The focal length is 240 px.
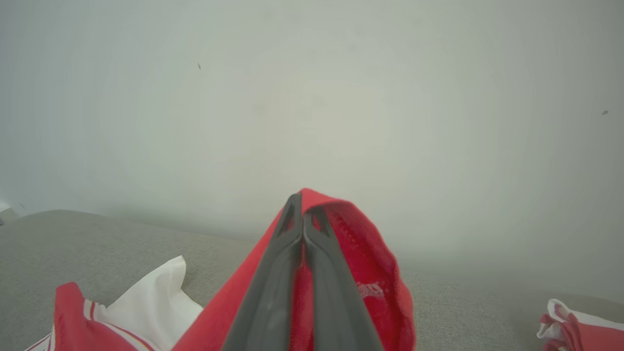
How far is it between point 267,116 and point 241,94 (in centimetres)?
5.5

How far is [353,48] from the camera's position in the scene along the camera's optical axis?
32.1 cm

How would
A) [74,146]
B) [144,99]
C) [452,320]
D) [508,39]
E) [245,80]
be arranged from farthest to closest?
[74,146] → [144,99] → [245,80] → [508,39] → [452,320]

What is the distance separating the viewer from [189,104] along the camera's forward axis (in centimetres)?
41.8

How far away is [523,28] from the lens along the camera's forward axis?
0.871 ft

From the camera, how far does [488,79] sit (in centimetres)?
29.8

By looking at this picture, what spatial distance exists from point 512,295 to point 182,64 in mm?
577

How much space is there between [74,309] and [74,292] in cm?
2.8

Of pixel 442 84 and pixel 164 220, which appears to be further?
pixel 164 220

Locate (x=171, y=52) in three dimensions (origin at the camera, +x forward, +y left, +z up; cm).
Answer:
(38.5, 23.8, 23.6)

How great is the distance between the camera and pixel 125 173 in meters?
0.537

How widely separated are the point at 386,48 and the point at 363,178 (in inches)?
7.51

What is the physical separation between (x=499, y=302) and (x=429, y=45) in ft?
1.057

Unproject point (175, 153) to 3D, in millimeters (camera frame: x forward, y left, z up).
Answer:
(476, 282, 80)

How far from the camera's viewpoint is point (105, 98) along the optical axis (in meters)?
0.457

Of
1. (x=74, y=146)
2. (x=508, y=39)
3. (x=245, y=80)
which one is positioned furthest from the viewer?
(x=74, y=146)

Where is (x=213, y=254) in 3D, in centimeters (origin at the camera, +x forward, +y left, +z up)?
(34.3, 14.6, -9.0)

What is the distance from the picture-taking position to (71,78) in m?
0.452

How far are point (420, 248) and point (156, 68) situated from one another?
575mm

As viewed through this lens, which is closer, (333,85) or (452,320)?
(452,320)

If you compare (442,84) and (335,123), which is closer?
(442,84)

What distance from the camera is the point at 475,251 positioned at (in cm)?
41.3

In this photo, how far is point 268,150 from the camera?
423mm
